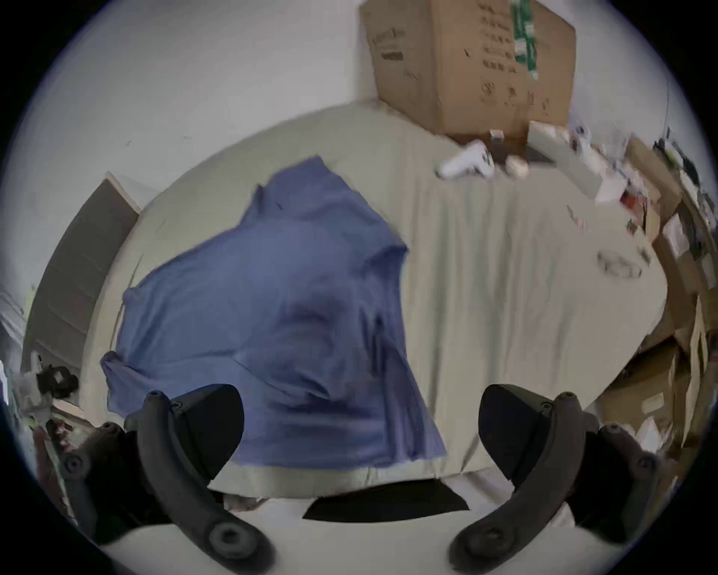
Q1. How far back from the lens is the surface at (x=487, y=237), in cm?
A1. In camera coordinates, the surface at (x=487, y=237) has a depth of 25.7 centimetres.

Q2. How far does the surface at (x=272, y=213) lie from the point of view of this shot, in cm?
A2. The camera sees the surface at (x=272, y=213) at a depth of 35.0 centimetres.

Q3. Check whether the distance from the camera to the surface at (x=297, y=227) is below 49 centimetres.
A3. Yes

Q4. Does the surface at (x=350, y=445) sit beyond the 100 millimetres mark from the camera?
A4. Yes

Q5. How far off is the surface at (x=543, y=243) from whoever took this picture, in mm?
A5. Relative to the camera, the surface at (x=543, y=243) sits at a depth of 236 millimetres.

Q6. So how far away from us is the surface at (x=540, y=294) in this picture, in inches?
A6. The camera is separated from the surface at (x=540, y=294) by 8.1 inches.

